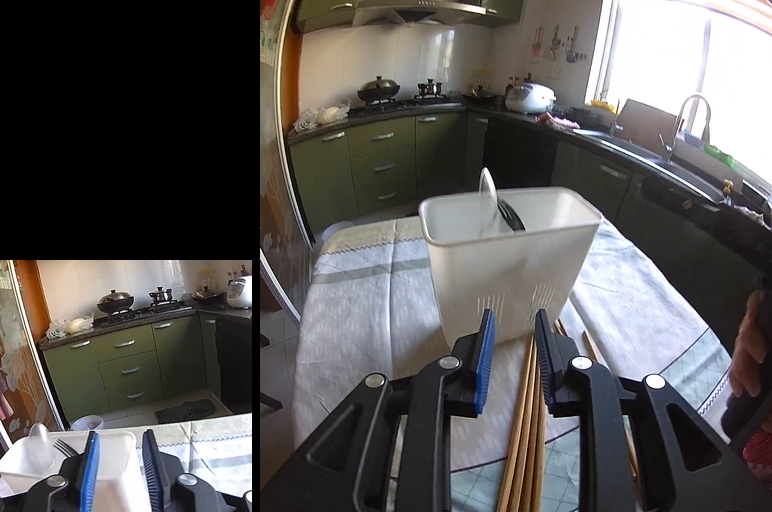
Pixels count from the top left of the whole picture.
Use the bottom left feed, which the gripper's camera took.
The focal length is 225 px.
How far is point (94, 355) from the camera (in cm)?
171.5
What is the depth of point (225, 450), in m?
0.351
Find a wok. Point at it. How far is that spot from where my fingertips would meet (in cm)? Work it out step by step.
Where the fingertips would meet: pixel (119, 446), depth ≈ 12.9 cm
Wok: pixel (116, 301), depth ≈ 172.8 cm
Ahead = object depth - fingertip depth = 172.8 - 12.9 = 159.9 cm
Right of the fingertips ≈ -1.1 cm
Down from the fingertips ≈ -71.4 cm
Distance = √(ahead² + right² + down²) = √(159.9² + (-1.1)² + (-71.4)²) = 175.1 cm
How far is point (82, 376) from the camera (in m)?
1.772
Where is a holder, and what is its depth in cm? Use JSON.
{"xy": [116, 504], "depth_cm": 17.2}
